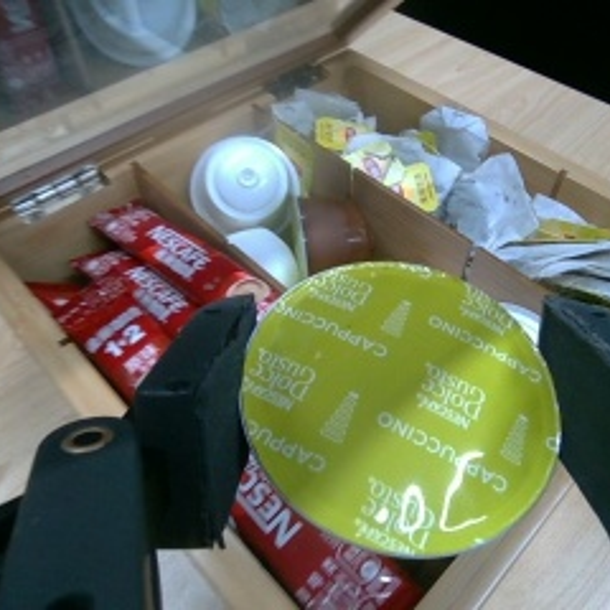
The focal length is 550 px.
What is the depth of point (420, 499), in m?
0.069
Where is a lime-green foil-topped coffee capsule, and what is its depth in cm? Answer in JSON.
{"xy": [400, 415], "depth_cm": 7.5}
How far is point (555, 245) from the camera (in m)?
0.224
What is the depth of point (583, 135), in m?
0.401
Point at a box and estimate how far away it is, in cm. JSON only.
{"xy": [153, 110], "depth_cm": 24.4}
